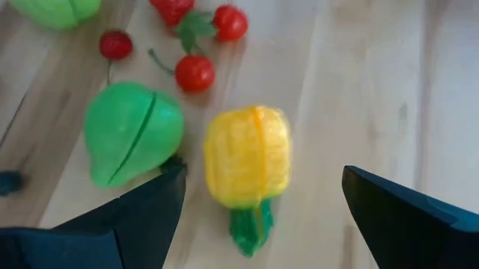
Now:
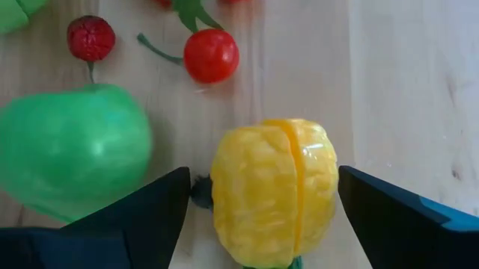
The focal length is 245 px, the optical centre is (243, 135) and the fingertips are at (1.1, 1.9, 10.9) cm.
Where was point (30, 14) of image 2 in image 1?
[80, 22]
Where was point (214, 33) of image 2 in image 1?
[199, 59]
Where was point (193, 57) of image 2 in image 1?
[181, 72]
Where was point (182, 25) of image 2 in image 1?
[181, 50]
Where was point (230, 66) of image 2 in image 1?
[206, 83]
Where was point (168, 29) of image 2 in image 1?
[172, 49]
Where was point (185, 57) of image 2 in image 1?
[176, 71]
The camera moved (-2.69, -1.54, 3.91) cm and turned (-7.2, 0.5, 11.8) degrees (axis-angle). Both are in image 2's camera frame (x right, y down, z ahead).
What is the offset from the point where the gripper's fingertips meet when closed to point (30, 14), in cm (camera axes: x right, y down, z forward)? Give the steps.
Match in image 1: (80, 22)
Lens distortion: small, but there's too little parallax to triangulate reliably
Estimated depth ~ 11.6 cm
Right of the camera = (x - centre x) * depth / focal length = (30 - 243) * 11.6 / 245 = -10.1 cm
Down from the camera = (y - centre y) * depth / focal length = (14 - 135) * 11.6 / 245 = -5.7 cm
From the fingertips = (right, down, depth) - fingertips = (-10.1, -5.7, 11.6) - (1.1, 1.9, 10.9) = (-11.2, -7.6, 0.7) cm
Between the fingers? no
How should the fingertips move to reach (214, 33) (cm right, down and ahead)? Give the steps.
Match in image 1: (199, 59)
Lens distortion: small
Corrected for the turn = (199, 59) rotated by (7.2, -0.5, -11.8) degrees = (176, 35)
Disparity in x = 176 - 214 = -38 px
Pixels from centre = 176 - 243 = -67 px
Depth = (focal length * move right - pixels from centre * move ahead) / disparity = (245 * (-2.69) - (-67) * 3.91) / (-38) = (-659.05 - (-261.97)) / (-38) = -397.08 / (-38) = 10.4 cm
Right of the camera = (x - centre x) * depth / focal length = (214 - 243) * 10.4 / 245 = -1.2 cm
Down from the camera = (y - centre y) * depth / focal length = (33 - 135) * 10.4 / 245 = -4.3 cm
From the fingertips = (right, down, depth) - fingertips = (-1.2, -4.3, 10.4) - (1.1, 1.9, 10.9) = (-2.3, -6.2, -0.5) cm
Between the fingers? no
